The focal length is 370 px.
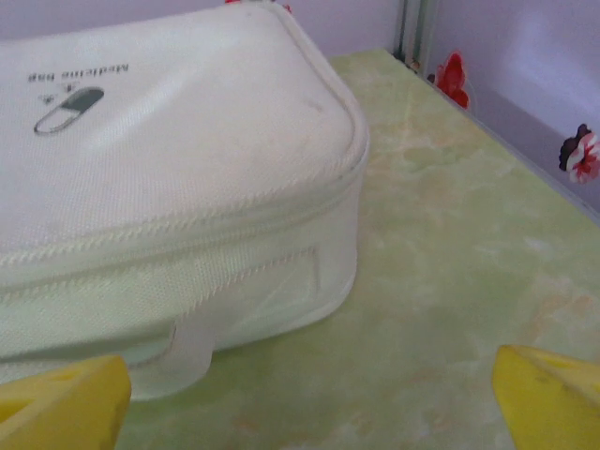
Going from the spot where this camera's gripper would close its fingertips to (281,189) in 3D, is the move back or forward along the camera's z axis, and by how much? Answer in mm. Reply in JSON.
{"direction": "forward", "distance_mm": 26}

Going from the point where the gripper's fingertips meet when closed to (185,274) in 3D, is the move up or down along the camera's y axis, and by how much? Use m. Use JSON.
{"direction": "up", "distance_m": 0.019}

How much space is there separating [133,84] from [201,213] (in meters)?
0.110

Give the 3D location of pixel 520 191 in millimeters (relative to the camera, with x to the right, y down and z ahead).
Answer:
(147, -23, 243)

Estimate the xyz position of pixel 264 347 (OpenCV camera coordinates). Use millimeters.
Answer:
(-19, 60, 179)

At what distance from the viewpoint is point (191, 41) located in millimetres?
215

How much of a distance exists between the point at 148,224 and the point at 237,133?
0.049 metres

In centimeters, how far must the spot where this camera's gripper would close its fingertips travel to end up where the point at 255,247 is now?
5.2

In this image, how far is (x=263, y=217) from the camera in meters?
0.123

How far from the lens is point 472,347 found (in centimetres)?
17.2

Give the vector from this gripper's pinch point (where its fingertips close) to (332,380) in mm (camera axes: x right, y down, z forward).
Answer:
(12, 34, 73)

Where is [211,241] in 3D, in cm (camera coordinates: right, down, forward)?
(-3.1, 0.5, 12.4)

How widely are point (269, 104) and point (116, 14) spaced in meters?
0.301

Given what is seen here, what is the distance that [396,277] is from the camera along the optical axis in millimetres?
202

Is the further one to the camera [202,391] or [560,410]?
[202,391]

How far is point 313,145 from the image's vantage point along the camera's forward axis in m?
0.126

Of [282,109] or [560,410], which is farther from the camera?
[282,109]

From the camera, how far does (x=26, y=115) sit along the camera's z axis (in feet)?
0.556

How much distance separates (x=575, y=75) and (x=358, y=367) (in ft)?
0.916

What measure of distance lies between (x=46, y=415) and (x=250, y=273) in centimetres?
8.1

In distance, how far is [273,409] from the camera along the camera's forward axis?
158 mm

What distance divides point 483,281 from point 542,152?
0.642 feet

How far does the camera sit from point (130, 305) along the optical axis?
0.133m

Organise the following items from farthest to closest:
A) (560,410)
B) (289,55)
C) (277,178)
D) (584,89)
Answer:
(584,89) > (289,55) > (277,178) > (560,410)

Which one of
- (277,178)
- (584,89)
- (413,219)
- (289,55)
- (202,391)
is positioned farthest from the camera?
(584,89)

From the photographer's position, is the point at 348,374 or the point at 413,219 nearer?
the point at 348,374

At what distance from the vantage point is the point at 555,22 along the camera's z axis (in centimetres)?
28.2
